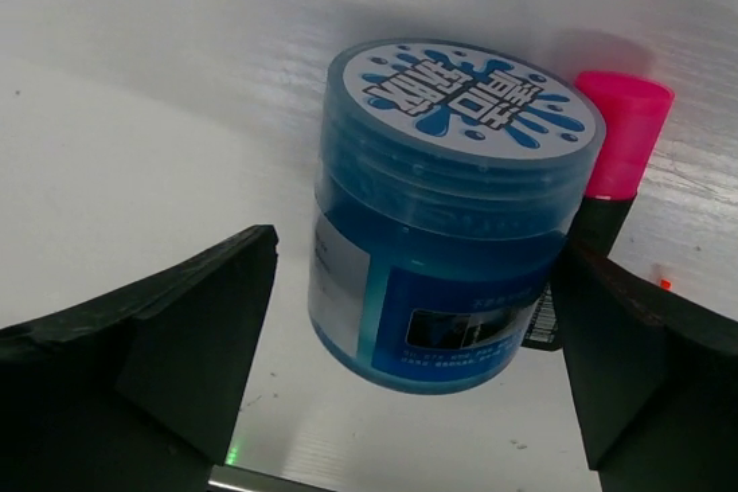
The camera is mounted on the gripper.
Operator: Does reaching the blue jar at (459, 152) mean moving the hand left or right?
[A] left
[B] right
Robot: [B] right
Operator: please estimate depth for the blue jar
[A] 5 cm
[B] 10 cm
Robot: [B] 10 cm
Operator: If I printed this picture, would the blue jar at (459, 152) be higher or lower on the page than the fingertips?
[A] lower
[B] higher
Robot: [B] higher
